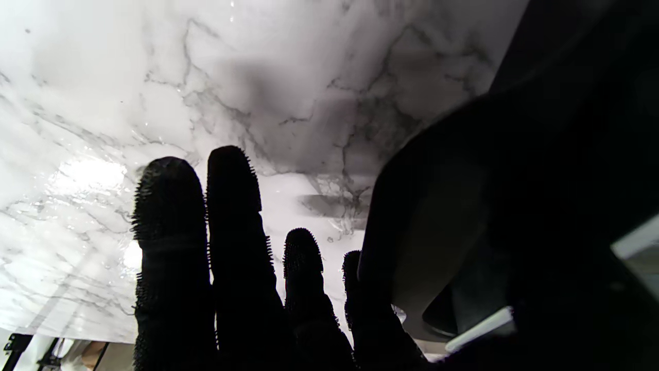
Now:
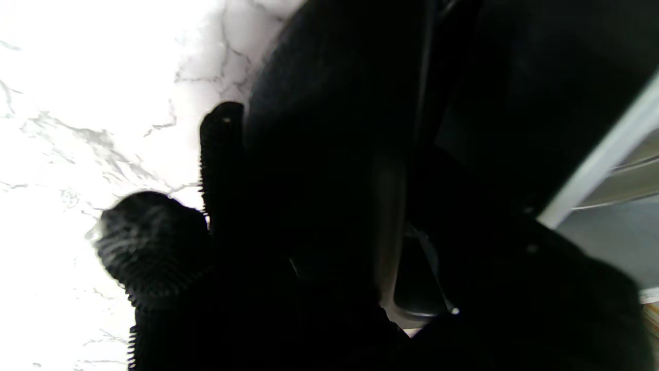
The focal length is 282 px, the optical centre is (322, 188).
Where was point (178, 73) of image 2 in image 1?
[333, 80]
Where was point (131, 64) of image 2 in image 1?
[298, 65]
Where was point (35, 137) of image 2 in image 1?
[191, 107]
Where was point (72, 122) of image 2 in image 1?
[227, 101]
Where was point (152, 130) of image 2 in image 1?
[288, 120]
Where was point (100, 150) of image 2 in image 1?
[238, 127]
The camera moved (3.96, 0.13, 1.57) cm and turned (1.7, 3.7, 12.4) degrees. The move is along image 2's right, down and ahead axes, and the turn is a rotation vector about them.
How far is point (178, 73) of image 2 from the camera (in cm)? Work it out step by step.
In image 1: (333, 80)
Lens distortion: small
With the camera's turn undone = (333, 80) rotated by (-1.7, -3.7, -12.4) degrees = (293, 91)
Parallax in x = 293 − 178 = 115 px
Pixels from centre = 293 − 322 = -29 px
Depth = (focal length × move right − pixels from centre × move ahead) ÷ parallax = (282 × 3.96 − (-29) × 1.57) ÷ 115 = (1116.72 − (-45.53)) ÷ 115 = 1162.25 ÷ 115 = 10.1 cm
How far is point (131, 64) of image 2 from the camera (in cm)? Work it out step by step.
In image 1: (298, 65)
Lens distortion: small
With the camera's turn undone = (298, 65) rotated by (-1.7, -3.7, -12.4) degrees = (255, 83)
Parallax in x = 255 − 131 = 124 px
Pixels from centre = 255 − 322 = -67 px
Depth = (focal length × move right − pixels from centre × move ahead) ÷ parallax = (282 × 3.96 − (-67) × 1.57) ÷ 124 = (1116.72 − (-105.19)) ÷ 124 = 1221.91 ÷ 124 = 9.9 cm
